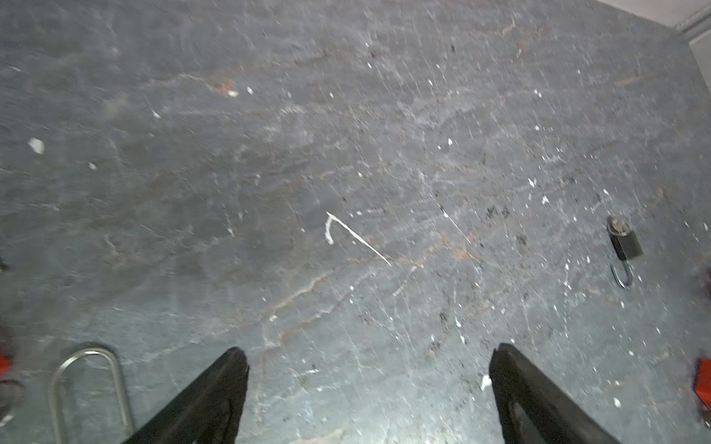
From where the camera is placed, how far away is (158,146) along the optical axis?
22.2cm

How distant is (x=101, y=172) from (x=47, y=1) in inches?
5.40

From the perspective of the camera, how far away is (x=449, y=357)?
25.1 centimetres

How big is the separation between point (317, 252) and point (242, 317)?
6.9 cm

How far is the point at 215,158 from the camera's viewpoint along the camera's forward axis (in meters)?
0.232

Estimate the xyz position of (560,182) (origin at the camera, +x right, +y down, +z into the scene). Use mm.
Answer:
(251, -46, 335)

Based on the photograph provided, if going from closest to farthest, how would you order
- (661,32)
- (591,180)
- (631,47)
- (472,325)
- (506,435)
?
(506,435)
(472,325)
(591,180)
(631,47)
(661,32)

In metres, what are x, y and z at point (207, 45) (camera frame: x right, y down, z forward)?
(-0.129, -0.144, 0.248)

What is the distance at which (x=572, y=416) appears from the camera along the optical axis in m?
0.065

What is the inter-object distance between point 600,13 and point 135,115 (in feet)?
2.252

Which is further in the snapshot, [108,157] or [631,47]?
[631,47]

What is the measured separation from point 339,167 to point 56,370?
21.8 centimetres

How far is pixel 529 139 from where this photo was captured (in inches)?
13.20

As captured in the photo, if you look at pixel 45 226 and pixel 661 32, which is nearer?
pixel 45 226

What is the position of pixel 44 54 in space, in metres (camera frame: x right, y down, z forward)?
(-0.226, -0.114, 0.214)

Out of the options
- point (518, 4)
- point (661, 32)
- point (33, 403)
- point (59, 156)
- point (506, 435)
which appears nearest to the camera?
point (506, 435)

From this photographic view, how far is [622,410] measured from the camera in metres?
0.289

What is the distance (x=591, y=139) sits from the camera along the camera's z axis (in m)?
0.371

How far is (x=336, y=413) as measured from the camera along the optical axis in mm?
219

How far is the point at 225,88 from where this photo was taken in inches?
9.65

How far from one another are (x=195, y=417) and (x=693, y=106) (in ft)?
2.627

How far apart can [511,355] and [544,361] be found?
9.75 inches

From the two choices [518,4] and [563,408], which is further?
[518,4]
